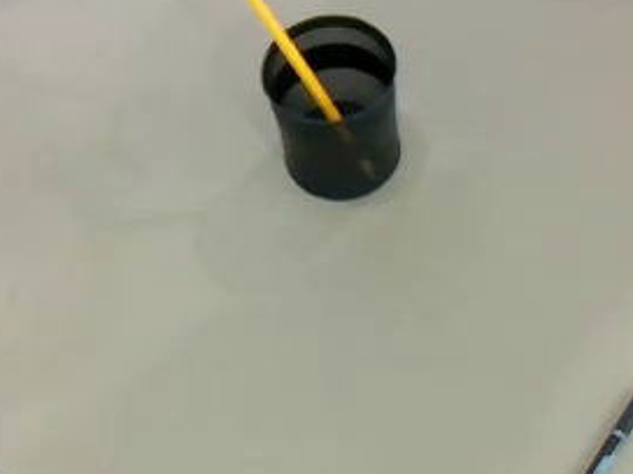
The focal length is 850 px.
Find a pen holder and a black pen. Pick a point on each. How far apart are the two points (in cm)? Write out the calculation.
Pen holder: pixel (343, 159), depth ~ 52.6 cm
Black pen: pixel (610, 449), depth ~ 48.7 cm
Difference across the image ~ 24.1 cm
Depth difference = 52.6 - 48.7 = 3.9 cm
Straight-line distance = sqrt(difference across the image**2 + depth difference**2) = sqrt(24.1**2 + 3.9**2) = 24.4 cm
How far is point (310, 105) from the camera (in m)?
0.557
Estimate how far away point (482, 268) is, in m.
0.546
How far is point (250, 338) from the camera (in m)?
0.548
